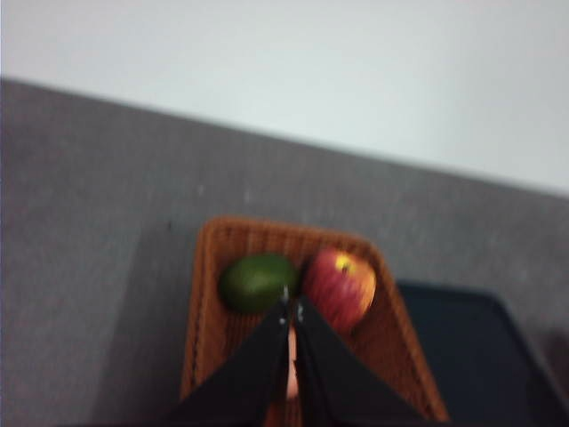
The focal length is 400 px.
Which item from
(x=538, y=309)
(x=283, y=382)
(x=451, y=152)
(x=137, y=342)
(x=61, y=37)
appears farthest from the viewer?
(x=451, y=152)

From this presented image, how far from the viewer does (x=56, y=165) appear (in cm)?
50.4

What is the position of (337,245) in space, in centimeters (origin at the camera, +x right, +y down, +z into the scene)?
(4.5, 3.5, 44.3)

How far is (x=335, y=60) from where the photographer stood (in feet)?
2.16

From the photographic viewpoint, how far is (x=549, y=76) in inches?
27.90

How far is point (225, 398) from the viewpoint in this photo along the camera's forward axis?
0.244ft

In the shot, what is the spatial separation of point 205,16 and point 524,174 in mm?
692

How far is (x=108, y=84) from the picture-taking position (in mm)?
649

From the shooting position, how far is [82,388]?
0.32 metres

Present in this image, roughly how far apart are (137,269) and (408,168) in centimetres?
54.4

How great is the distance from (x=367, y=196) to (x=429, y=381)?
1.195ft

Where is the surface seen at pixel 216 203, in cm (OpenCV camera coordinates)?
(-10.5, -1.3, 53.4)

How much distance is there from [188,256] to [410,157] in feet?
1.68

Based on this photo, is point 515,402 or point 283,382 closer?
point 283,382

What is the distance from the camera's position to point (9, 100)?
1.911ft

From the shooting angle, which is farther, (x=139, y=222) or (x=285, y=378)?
(x=139, y=222)

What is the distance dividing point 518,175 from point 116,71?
789 mm

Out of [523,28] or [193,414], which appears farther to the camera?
[523,28]

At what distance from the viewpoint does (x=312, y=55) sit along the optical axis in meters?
0.65

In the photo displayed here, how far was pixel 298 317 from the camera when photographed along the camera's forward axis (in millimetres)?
111

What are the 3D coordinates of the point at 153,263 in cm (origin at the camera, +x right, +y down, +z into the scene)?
(-15.1, 5.4, 42.8)

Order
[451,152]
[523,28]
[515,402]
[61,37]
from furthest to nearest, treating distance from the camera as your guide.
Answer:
[451,152], [523,28], [61,37], [515,402]

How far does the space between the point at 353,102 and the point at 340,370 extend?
670mm
